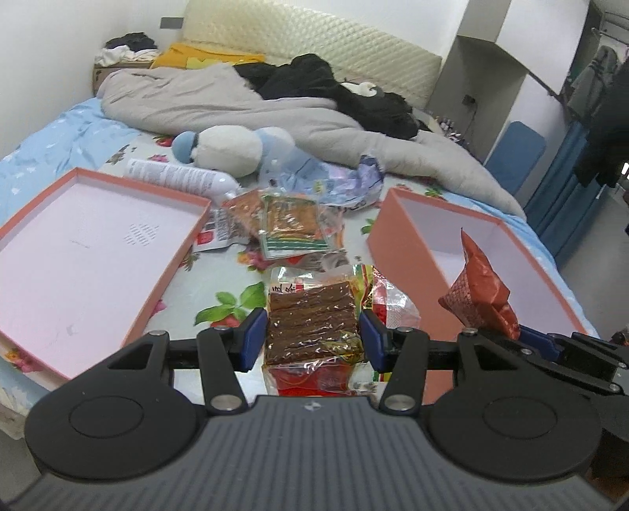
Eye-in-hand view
distant one of the shallow pink lid seen at x=90, y=256, the point at x=352, y=403:
the shallow pink lid seen at x=90, y=256
distant one of the point at x=228, y=297, the point at x=422, y=21:
the point at x=422, y=21
distant one of the point at x=386, y=59, the point at x=107, y=198:
the point at x=386, y=59
